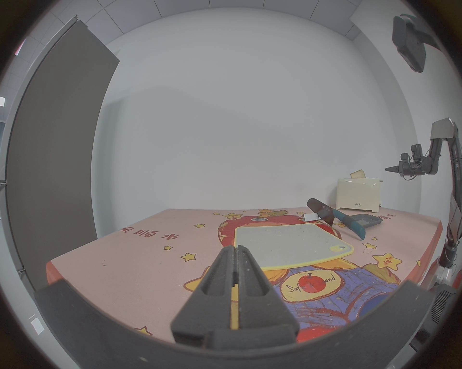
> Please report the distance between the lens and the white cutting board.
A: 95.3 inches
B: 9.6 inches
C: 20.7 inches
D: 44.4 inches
B
